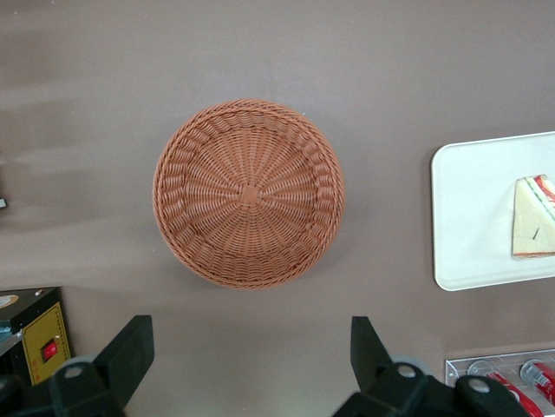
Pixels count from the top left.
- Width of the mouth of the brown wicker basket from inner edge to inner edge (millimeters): 273
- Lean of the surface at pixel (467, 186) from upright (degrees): 90
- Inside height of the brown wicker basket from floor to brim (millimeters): 48
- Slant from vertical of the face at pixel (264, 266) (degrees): 36
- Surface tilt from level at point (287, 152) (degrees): 3
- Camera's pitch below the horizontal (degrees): 79
